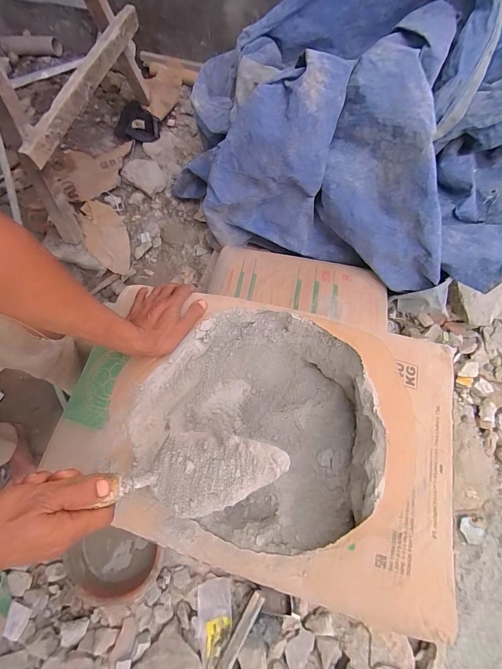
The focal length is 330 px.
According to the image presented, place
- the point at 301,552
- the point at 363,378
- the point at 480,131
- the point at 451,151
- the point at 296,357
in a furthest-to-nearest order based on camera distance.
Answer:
the point at 451,151, the point at 480,131, the point at 296,357, the point at 363,378, the point at 301,552

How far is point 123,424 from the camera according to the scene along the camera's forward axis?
1.559 feet

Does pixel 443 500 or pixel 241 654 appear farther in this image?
pixel 241 654

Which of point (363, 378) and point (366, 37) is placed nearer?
point (363, 378)

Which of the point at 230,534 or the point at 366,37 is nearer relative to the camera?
the point at 230,534

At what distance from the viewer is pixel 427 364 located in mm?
515

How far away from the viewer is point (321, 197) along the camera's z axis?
103.0 cm

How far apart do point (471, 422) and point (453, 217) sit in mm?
721

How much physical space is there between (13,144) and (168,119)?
80.6 centimetres

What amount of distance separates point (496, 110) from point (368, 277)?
58.9 cm

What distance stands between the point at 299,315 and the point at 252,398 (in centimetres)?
16.5

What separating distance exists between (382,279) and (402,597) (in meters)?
0.869

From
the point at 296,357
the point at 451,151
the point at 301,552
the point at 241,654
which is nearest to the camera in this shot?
the point at 301,552

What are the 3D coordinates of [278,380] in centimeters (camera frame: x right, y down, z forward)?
(4.1, 7.6, 58.7)

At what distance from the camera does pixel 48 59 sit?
1.665 meters

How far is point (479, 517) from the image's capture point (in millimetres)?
1216

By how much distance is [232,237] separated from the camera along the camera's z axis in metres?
1.231

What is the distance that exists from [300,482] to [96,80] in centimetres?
141.1

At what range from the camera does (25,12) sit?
1.668m

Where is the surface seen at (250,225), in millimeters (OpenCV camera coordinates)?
(-14, -395, 1160)

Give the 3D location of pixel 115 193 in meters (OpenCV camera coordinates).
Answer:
(-0.607, -0.630, 1.383)

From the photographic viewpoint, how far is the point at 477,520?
121.2 cm

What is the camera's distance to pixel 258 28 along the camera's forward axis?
3.595ft
